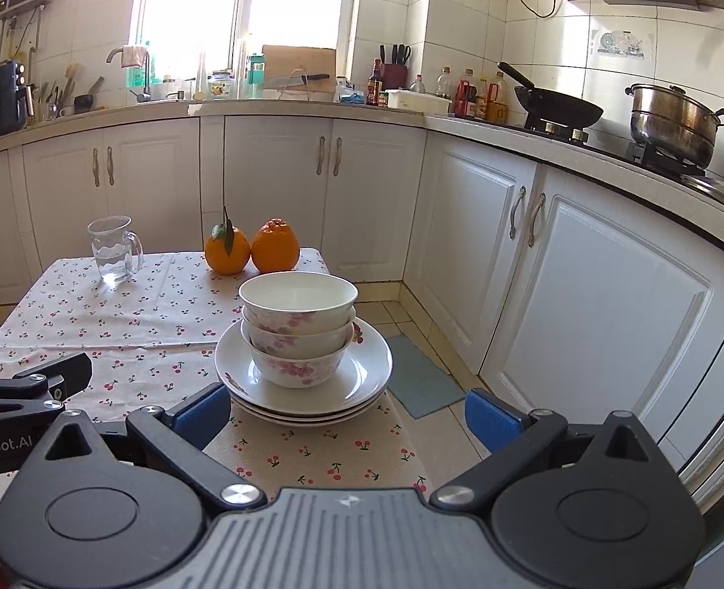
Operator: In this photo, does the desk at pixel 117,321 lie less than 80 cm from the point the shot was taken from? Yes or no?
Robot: yes
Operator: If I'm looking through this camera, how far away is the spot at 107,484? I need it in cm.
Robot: 4.5 cm
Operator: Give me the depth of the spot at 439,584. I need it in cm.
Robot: 3.4 cm
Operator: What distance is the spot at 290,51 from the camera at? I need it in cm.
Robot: 138.3 cm
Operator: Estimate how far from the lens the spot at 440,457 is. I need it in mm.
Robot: 941 mm
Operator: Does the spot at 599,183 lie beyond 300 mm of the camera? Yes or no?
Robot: yes
